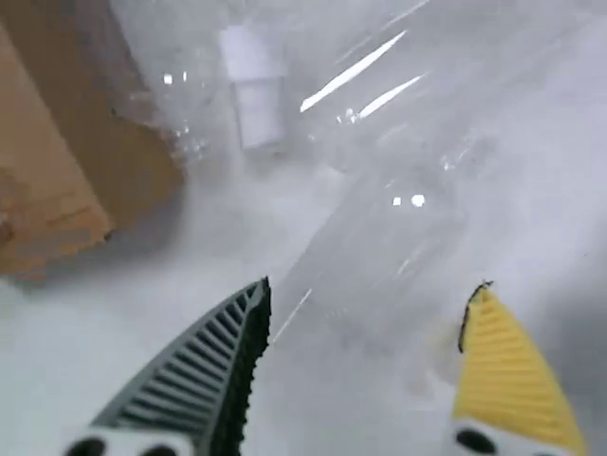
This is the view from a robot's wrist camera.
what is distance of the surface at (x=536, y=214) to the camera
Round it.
The z-distance from the camera to the surface at (x=536, y=214) is 0.17m.

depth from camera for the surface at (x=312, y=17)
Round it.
The estimated depth of the surface at (x=312, y=17) from the camera is 0.16m.

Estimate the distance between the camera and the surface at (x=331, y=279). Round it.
The camera sees the surface at (x=331, y=279) at a depth of 0.21m.

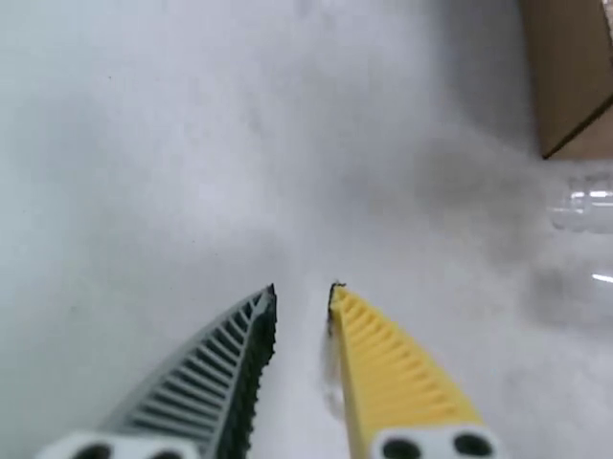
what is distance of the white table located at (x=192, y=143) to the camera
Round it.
The z-distance from the camera to the white table located at (x=192, y=143) is 0.18m.

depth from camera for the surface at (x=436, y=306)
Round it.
The estimated depth of the surface at (x=436, y=306) from the camera is 0.16m.

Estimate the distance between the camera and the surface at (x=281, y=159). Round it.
The camera sees the surface at (x=281, y=159) at a depth of 0.18m.

